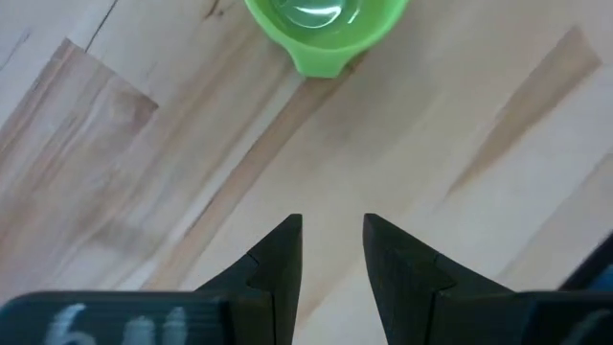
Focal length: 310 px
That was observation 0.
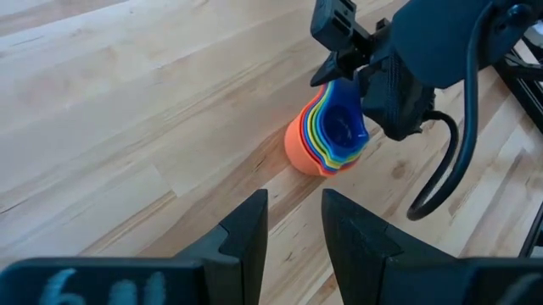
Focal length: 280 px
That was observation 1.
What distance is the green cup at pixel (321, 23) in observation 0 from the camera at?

14.2 centimeters

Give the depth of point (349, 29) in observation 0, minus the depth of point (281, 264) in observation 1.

-16.2 centimeters

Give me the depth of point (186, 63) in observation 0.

13.7 centimeters

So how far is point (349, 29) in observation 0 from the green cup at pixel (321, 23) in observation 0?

1.3 centimeters

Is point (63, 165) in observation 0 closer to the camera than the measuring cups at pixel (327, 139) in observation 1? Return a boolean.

true

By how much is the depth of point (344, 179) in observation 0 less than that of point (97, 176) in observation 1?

9.3 centimeters

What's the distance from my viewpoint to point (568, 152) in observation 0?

18.8 centimeters

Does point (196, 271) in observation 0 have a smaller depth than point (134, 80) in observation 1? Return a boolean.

true

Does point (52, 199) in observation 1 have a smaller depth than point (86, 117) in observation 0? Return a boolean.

false

